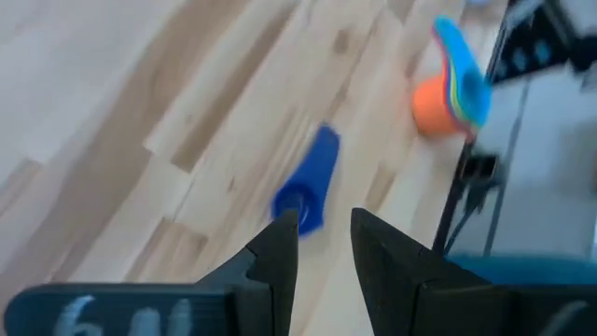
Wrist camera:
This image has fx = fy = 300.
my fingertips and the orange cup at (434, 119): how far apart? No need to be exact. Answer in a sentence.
The straight-line distance between the gripper tips and the orange cup at (434, 119) is 13 inches.
